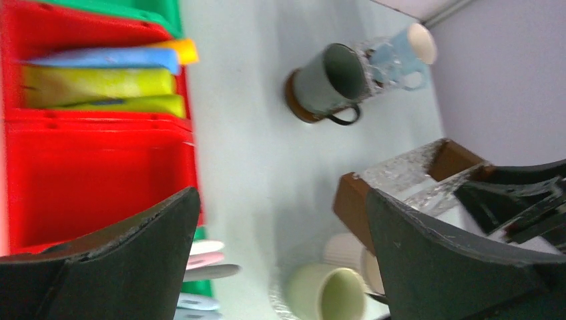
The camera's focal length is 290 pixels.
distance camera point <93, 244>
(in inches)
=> 3.1 in, roughly.
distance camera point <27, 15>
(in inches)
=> 10.8 in, roughly.
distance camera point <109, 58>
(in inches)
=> 12.2 in, roughly.
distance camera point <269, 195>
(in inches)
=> 18.0 in, roughly.
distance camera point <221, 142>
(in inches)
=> 17.0 in, roughly.
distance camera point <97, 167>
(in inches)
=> 13.3 in, roughly.
